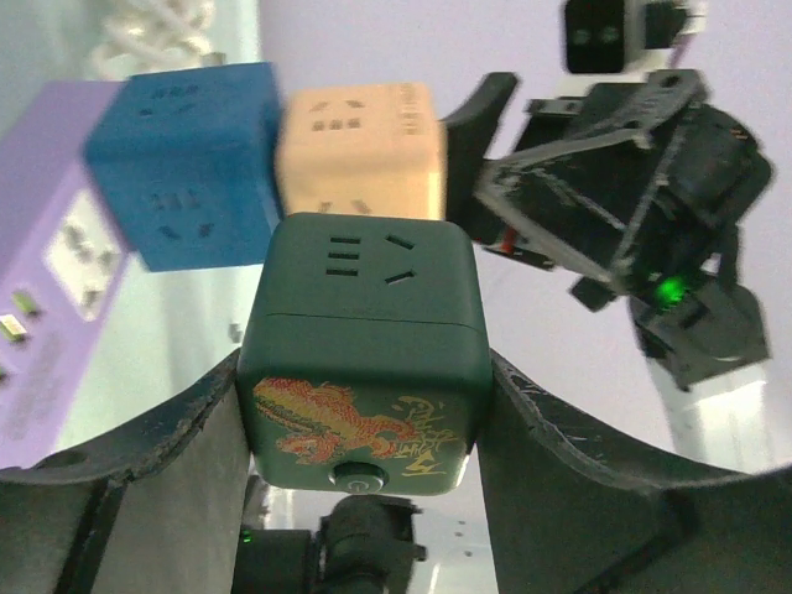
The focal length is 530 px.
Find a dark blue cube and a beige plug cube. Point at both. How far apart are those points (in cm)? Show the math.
Dark blue cube: pixel (181, 145), depth ~ 17.6 cm
Beige plug cube: pixel (359, 160), depth ~ 18.3 cm
Difference in the image plane ~ 5.9 cm
Depth difference = 18.3 - 17.6 = 0.7 cm
Straight-line distance = sqrt(difference in the image plane**2 + depth difference**2) = sqrt(5.9**2 + 0.7**2) = 5.9 cm
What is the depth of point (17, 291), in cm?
14.6
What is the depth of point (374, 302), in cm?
12.6
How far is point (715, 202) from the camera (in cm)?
31.3
